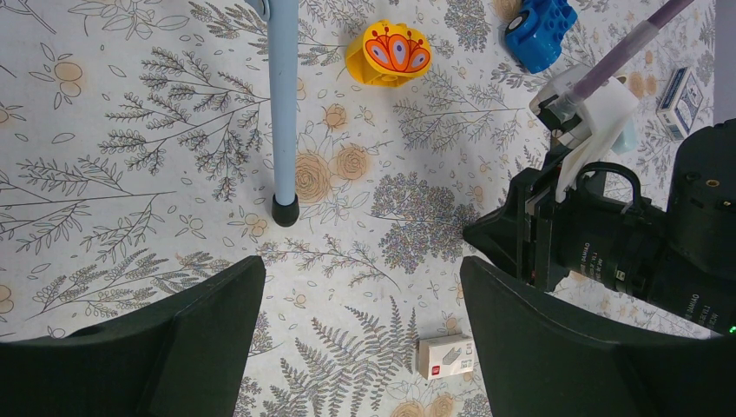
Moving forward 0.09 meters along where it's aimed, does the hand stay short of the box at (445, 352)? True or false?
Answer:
False.
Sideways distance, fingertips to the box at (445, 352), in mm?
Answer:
right by 71
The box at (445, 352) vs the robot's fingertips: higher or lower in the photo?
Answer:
Lower.
